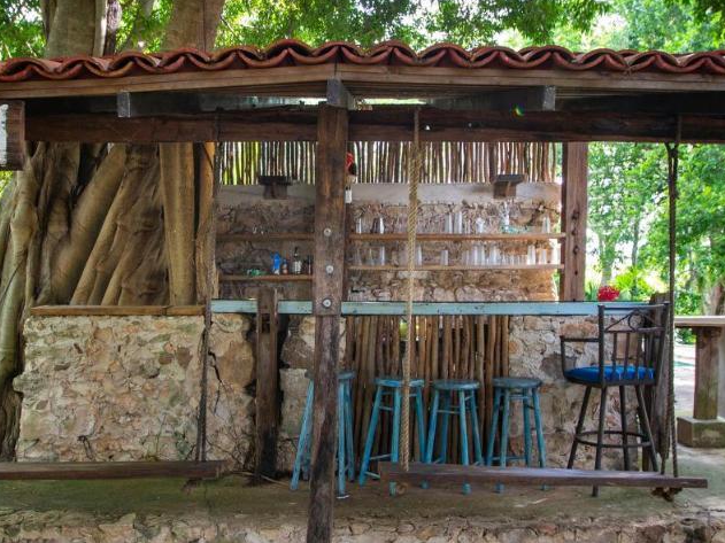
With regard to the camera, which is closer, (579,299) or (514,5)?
(579,299)

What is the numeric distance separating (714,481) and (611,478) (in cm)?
138

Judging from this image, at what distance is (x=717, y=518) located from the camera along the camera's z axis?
5028mm

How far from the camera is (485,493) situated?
5.52 metres

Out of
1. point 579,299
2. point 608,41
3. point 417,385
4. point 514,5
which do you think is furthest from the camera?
point 608,41

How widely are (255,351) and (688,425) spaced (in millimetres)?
3519

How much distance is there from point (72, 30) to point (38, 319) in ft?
8.26

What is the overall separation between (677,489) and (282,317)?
2.65 m

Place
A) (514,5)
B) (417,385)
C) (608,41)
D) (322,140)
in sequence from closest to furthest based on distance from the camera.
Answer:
(322,140) → (417,385) → (514,5) → (608,41)

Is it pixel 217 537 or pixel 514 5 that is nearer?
pixel 217 537

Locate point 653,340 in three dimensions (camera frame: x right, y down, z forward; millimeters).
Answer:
(1768, 407, 5555)

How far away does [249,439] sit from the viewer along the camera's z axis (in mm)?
5979

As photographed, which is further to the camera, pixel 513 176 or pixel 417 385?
pixel 513 176

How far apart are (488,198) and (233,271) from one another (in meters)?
2.71

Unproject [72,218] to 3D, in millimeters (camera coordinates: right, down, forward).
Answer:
(-2362, -427, 6699)

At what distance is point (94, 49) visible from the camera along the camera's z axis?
6.74 m

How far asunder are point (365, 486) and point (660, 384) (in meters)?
1.89

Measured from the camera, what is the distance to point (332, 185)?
13.1 feet

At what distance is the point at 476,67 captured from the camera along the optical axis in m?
3.53

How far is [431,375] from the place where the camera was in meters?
5.91

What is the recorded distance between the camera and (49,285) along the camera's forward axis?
6550 mm

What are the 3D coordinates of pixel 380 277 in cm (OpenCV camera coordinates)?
(17, 4, 867)

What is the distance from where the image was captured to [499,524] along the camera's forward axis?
4.88 meters
